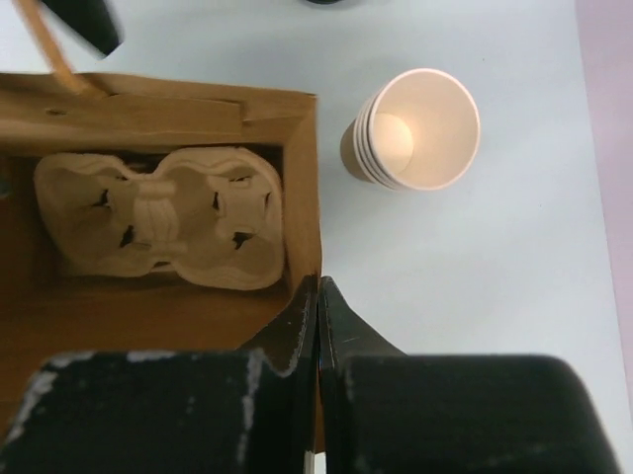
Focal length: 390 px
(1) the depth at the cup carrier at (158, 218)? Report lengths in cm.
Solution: I'd say 29.4 cm.
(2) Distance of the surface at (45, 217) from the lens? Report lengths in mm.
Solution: 295 mm from the camera.
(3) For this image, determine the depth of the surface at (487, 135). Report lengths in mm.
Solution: Looks like 438 mm.
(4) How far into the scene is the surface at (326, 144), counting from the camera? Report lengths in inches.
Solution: Close to 15.7 in.
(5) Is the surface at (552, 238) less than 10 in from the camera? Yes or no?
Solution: no
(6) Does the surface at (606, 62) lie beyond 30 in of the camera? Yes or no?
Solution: no
